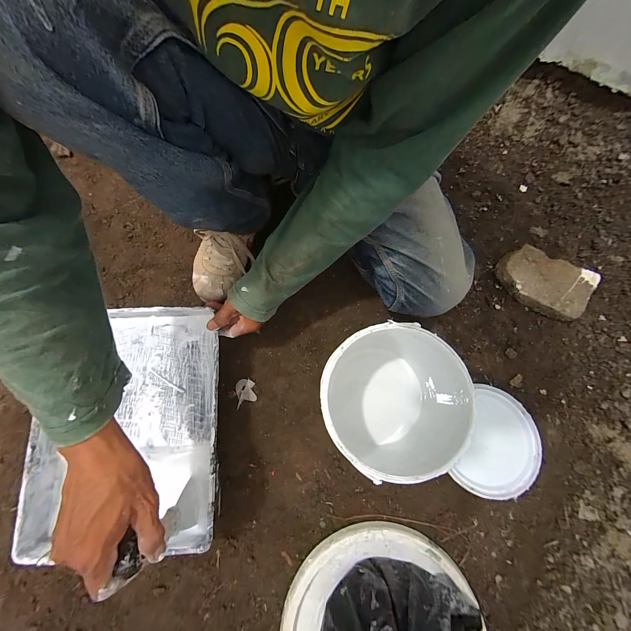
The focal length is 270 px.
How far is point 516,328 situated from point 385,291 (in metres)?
0.282

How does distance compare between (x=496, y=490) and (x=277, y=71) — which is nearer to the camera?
(x=277, y=71)

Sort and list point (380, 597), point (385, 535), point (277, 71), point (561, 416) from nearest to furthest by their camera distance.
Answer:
point (277, 71) < point (380, 597) < point (385, 535) < point (561, 416)

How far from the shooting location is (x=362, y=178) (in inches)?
11.93

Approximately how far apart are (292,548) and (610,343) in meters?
0.680

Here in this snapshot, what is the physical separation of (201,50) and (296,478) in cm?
55.6

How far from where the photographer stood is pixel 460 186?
625 mm

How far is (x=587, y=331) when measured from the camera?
515 millimetres

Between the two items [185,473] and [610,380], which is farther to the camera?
[610,380]

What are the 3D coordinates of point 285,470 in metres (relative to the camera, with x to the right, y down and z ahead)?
(-0.053, 0.273, 0.471)

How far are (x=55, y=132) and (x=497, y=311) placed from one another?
658 millimetres

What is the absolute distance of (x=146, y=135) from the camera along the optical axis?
21.4 centimetres

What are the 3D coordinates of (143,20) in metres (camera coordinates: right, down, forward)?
(-0.107, -0.183, 0.166)

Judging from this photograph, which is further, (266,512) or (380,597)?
(266,512)

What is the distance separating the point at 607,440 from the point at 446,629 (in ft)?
1.385

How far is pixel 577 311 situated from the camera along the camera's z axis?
486mm

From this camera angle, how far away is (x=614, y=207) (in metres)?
0.565

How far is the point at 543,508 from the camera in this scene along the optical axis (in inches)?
17.12

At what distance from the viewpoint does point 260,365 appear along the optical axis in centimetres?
51.5

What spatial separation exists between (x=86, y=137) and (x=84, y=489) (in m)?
0.298

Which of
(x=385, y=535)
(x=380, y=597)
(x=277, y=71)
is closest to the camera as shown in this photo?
(x=277, y=71)

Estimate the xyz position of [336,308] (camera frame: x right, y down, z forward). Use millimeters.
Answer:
(43, -14, 547)

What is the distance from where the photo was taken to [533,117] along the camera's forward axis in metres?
0.616
